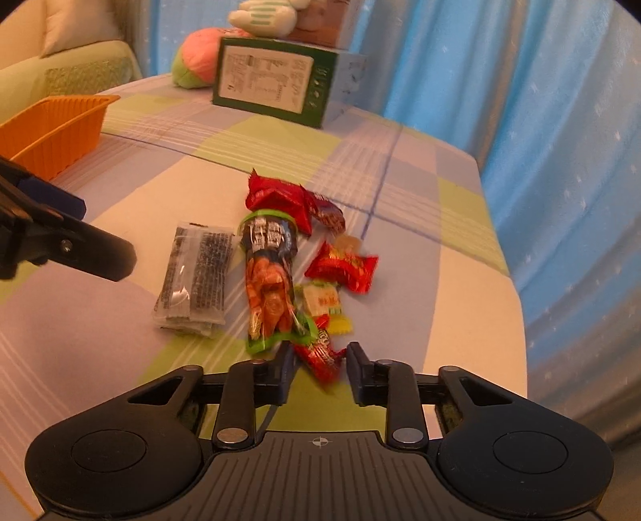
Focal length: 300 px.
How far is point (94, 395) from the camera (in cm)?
12.4
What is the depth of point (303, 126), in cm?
41.7
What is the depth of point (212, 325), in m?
0.168
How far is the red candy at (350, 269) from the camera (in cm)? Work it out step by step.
Physical span ≈ 4.4 cm
Edge pixels: (314, 258), (372, 276)
Span in pixels = √((372 − 314)² + (276 − 258)²) = 61 px
Distance from the camera = focal length × physical span ÷ span in pixels = 300 × 4.4 ÷ 61 = 21.6 cm
